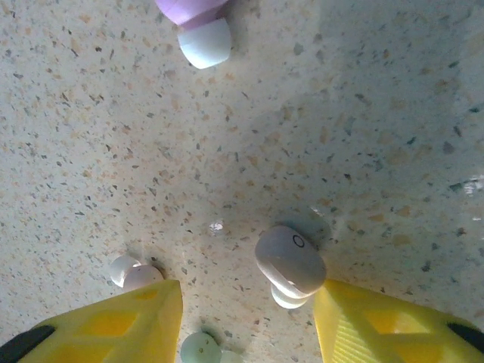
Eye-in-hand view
Query: To separate the white earbud located at x=290, y=263 from the greenish earbud located at x=201, y=350 by inserting the gripper between them, on which side of the greenish earbud located at x=201, y=350 does it enter in the image, right or left?
Result: right
Query: A rope from the camera is just long enough to reach the greenish earbud located at x=201, y=350. Would it reach the lilac-and-white earbud located at x=201, y=30 too?
Result: yes
Query: Making a two-panel strip of the white earbud located at x=290, y=263 and the greenish earbud located at x=201, y=350 arranged as they are in the photo, which panel goes on the left, the white earbud located at x=290, y=263 or the greenish earbud located at x=201, y=350?
Result: the greenish earbud
Query: If the two were slid sideways, each keeping its distance from the camera, until they overlapped in the picture, which of the greenish earbud located at x=201, y=350 or the lilac-and-white earbud located at x=201, y=30 would be partly hidden?
Result: the greenish earbud
